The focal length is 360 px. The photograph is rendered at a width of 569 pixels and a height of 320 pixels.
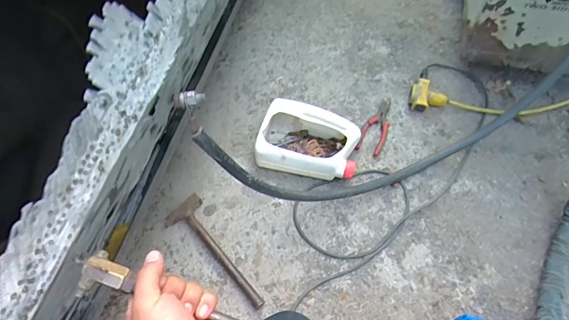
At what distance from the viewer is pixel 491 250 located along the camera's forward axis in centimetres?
76.3

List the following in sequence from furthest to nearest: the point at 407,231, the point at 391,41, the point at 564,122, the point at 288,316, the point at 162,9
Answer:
the point at 391,41 → the point at 564,122 → the point at 407,231 → the point at 288,316 → the point at 162,9

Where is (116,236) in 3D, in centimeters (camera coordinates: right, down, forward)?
(-22.0, 10.1, 47.4)

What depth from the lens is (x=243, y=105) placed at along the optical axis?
3.216 feet

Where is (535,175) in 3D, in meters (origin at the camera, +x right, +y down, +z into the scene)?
(0.594, 0.036, 0.843)

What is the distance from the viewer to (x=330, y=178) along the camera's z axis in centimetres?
83.0

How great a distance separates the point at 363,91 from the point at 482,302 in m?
0.580

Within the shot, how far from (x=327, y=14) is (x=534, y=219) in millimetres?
807

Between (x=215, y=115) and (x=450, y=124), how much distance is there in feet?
2.013

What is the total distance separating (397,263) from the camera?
29.67 inches

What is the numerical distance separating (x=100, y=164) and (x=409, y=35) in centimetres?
97.7

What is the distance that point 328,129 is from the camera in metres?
0.853

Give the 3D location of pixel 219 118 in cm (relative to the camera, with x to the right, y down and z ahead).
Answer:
(-17.3, -11.1, 97.3)

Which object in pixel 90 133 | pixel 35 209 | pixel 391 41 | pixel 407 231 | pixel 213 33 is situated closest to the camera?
pixel 35 209

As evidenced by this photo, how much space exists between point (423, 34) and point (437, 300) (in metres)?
0.759

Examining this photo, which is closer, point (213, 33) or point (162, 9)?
point (162, 9)

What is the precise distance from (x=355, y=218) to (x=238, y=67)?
0.550 metres

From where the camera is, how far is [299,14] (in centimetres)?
114.9

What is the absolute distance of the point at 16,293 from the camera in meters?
0.306

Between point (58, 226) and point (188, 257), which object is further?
point (188, 257)

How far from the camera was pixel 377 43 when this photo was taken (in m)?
1.070

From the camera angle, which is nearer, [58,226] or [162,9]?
[58,226]

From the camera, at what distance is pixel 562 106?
0.926m
